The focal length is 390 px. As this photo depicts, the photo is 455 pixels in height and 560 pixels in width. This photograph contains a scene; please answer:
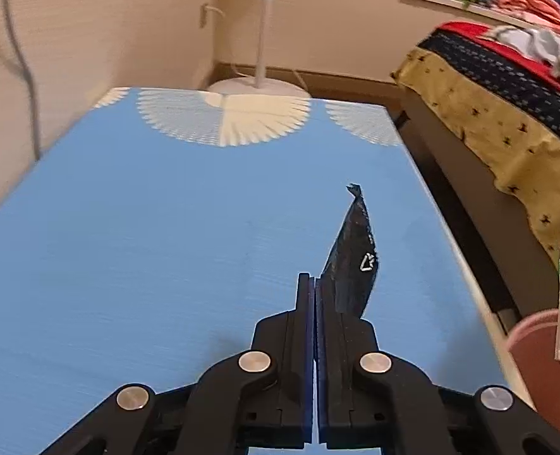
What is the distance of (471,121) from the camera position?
0.745 metres

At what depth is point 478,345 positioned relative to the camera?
0.262 m

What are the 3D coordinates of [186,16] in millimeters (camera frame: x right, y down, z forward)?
(-278, -585, 961)

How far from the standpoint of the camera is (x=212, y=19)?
4.296ft

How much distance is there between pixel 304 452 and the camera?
0.204m

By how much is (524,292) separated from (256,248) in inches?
18.54

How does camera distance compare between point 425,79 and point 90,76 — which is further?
point 425,79

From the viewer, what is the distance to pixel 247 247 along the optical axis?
1.119 feet

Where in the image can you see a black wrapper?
(352,263)

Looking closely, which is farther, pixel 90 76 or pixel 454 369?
pixel 90 76

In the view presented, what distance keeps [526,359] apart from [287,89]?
1.292 meters

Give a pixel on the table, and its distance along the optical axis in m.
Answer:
(63, 250), 0.305 m

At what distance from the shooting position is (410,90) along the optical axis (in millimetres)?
1124

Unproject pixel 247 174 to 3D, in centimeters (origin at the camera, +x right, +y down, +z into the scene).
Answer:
(-3.7, -5.9, 43.2)

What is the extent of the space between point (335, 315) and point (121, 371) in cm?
19.6

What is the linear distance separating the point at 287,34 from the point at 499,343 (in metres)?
1.469

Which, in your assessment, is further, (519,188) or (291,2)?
(291,2)

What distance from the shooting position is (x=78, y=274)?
0.290 meters

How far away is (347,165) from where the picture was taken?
0.461 meters
